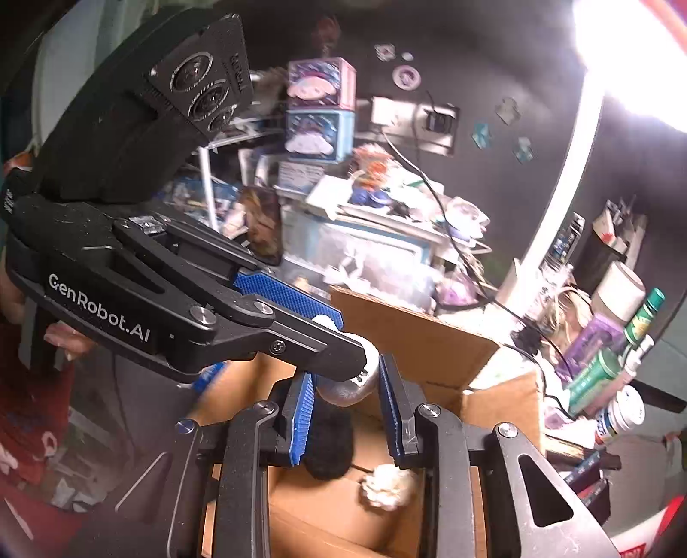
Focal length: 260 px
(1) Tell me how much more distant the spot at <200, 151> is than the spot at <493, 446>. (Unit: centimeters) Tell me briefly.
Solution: 24.8 centimeters more distance.
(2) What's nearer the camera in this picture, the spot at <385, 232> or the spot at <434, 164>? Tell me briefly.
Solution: The spot at <385, 232>, by the look of it.
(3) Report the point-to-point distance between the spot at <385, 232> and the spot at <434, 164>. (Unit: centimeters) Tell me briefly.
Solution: Best guess: 20.3 centimeters.
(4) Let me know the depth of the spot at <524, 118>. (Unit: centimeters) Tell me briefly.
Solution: Roughly 30.2 centimeters from the viewpoint.
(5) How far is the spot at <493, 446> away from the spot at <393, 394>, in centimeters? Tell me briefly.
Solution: About 4.2 centimeters, straight-line.
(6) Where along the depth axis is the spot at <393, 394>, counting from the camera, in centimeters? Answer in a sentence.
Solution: I'd estimate 9.1 centimeters.
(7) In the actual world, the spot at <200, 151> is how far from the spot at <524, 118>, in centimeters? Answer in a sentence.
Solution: I'd say 53.4 centimeters.
